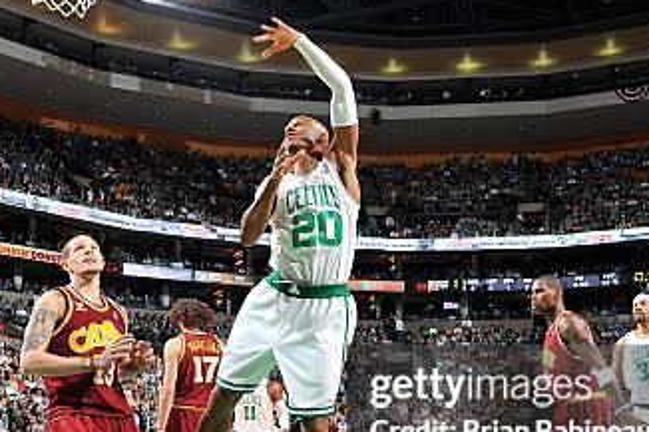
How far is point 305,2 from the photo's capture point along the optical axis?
42343 millimetres

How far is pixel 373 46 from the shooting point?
44.4 metres

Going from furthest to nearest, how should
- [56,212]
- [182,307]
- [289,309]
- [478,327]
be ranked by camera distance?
[478,327]
[56,212]
[182,307]
[289,309]

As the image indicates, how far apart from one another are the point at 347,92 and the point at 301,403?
1838 millimetres

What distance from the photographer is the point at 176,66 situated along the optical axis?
41.8m

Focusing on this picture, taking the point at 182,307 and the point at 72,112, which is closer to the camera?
the point at 182,307

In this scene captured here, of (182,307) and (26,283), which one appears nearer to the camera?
(182,307)

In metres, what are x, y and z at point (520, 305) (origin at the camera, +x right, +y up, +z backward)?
(9.29, -4.30, -47.48)

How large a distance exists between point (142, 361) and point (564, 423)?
378 centimetres

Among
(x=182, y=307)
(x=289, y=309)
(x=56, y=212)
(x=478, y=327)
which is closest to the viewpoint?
(x=289, y=309)

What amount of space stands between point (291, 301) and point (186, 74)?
123 feet

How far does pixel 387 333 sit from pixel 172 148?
13.4m

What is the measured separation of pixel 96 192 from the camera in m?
40.5

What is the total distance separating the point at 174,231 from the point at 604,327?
19.0m

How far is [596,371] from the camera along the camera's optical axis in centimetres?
739

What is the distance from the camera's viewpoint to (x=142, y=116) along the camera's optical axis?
43599 millimetres

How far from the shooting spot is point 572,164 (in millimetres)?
47623

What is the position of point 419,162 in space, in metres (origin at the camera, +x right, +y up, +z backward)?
(4.70, 2.67, -49.97)

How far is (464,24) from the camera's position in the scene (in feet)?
144

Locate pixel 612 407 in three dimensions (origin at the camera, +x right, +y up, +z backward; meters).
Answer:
(2.24, -1.50, -7.81)

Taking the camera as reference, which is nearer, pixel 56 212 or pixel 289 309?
pixel 289 309

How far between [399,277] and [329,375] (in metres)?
41.7

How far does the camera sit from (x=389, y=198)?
47.1 metres
